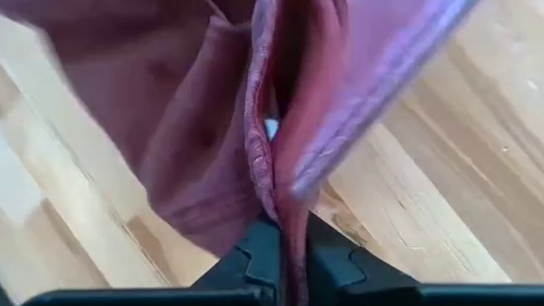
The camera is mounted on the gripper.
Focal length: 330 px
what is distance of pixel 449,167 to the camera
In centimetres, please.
18.1cm.
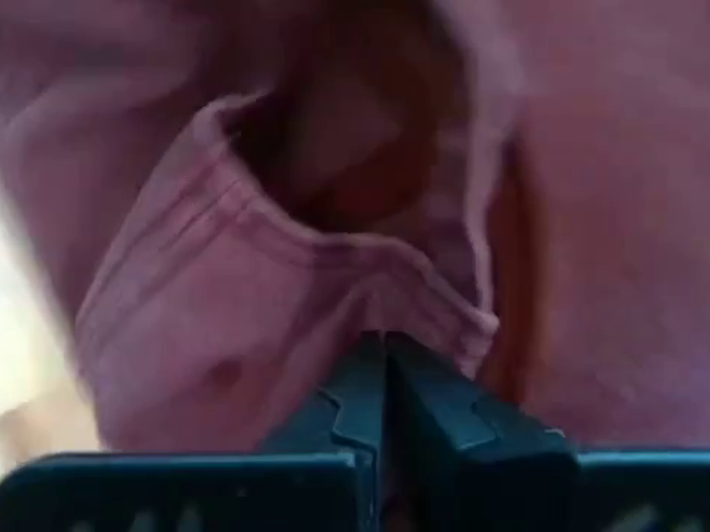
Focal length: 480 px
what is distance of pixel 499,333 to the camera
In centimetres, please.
10.8cm.
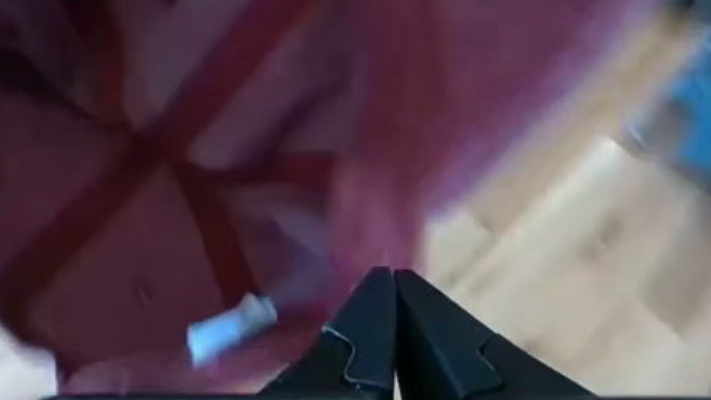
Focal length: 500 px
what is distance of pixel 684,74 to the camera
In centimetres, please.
45.3cm.
